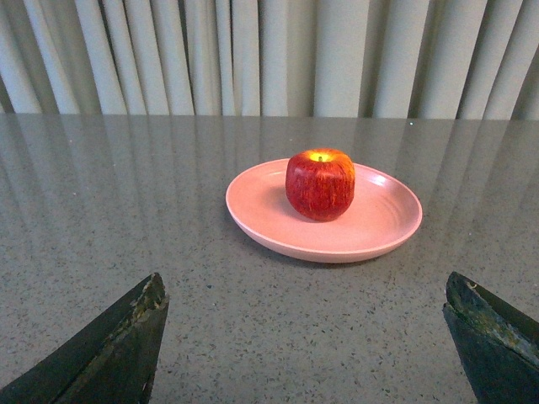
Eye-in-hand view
[request] Is the plate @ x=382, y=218 within a radius of 10 cm around the gripper fingertips? (yes/no)
[reply] No.
[request] You're trying to reach the apple. Move left or right?
[reply] right
[request] What distance separates the apple from the camera (cm)?
[reply] 30.9
